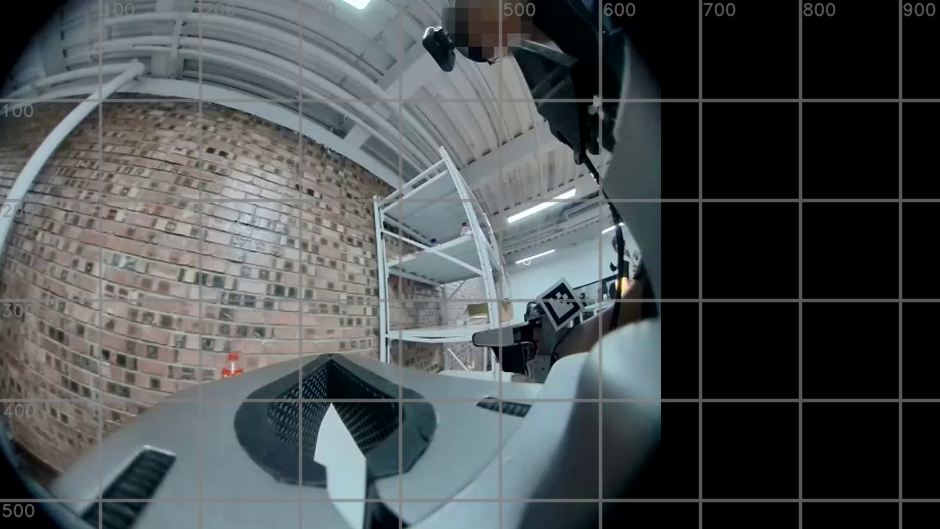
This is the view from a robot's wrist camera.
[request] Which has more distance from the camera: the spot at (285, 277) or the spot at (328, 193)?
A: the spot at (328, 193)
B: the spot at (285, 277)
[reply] A
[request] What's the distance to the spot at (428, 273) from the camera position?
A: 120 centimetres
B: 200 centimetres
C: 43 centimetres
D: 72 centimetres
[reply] A
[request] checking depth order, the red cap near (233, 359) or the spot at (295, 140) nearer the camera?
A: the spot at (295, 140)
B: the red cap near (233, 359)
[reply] B
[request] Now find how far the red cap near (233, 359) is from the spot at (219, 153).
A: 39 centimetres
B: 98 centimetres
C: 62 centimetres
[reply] B
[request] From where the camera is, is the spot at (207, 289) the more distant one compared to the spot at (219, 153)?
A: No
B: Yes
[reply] A
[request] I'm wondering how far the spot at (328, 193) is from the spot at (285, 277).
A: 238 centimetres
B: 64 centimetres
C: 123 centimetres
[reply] B
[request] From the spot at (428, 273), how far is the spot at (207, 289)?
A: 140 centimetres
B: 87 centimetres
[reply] A
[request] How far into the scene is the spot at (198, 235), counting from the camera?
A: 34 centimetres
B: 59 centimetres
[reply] B
